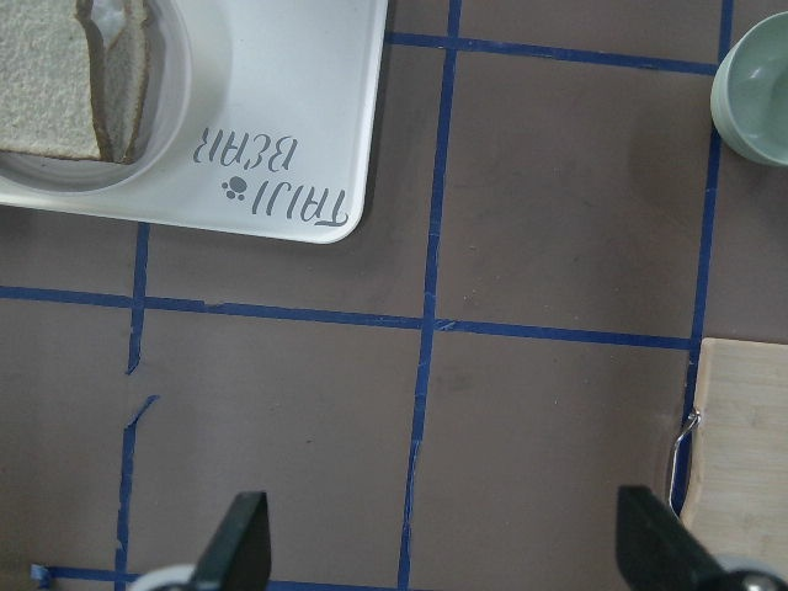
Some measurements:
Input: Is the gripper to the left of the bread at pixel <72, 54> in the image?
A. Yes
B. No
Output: B. No
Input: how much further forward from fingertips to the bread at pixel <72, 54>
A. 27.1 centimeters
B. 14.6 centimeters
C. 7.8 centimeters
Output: A. 27.1 centimeters
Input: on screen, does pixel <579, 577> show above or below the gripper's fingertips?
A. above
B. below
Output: B. below
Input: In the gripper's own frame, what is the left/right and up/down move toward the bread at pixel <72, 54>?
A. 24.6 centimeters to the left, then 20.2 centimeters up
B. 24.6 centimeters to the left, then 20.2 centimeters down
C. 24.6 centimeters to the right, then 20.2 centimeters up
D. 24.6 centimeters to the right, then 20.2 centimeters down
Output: A. 24.6 centimeters to the left, then 20.2 centimeters up
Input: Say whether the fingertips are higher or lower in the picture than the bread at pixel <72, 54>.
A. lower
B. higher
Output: A. lower
